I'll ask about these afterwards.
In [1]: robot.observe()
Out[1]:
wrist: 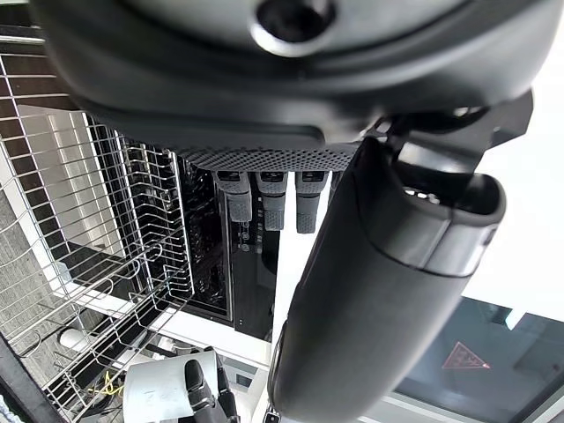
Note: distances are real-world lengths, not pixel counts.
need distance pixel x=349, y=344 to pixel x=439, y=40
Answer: about 7.3 cm
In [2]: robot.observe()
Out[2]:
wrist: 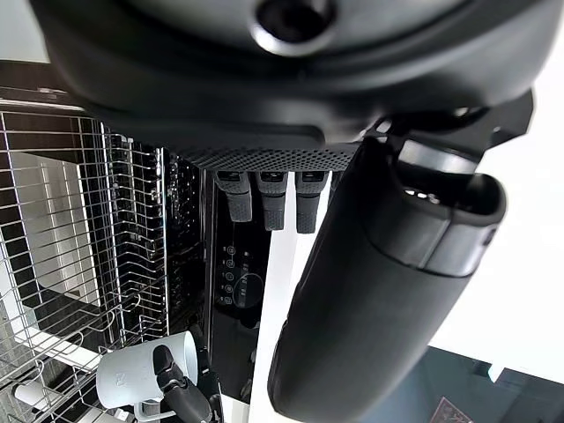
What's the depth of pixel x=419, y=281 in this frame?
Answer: about 6.3 cm
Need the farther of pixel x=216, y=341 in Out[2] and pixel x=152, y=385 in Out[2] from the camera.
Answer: pixel x=216, y=341 in Out[2]
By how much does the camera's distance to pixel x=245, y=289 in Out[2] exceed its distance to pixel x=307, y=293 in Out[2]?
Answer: about 38.6 cm
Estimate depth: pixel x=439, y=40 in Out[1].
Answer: about 4.2 cm
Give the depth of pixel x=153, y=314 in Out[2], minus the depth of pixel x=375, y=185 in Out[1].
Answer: 48.8 cm
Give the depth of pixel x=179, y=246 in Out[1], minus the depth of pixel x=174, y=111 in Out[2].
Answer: 51.1 cm
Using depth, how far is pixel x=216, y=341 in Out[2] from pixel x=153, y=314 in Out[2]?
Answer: about 14.4 cm
